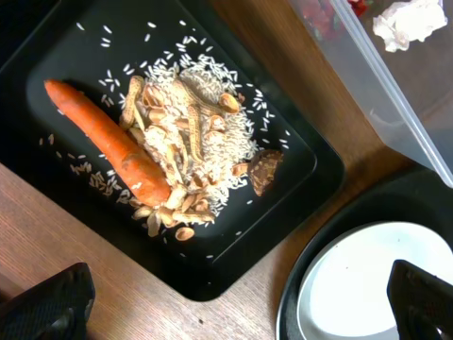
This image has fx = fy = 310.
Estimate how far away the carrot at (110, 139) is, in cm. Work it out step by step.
Physical span ≈ 12.5 cm
Opposite edges: (60, 81), (164, 201)
Span in the image = √((164 − 60)² + (201 − 81)²) = 159 px
Distance from the camera = focal length × physical span ÷ span in the image = 310 × 12.5 ÷ 159 = 24.4 cm
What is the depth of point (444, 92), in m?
0.29
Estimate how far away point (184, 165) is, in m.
0.26
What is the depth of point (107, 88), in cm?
25.3
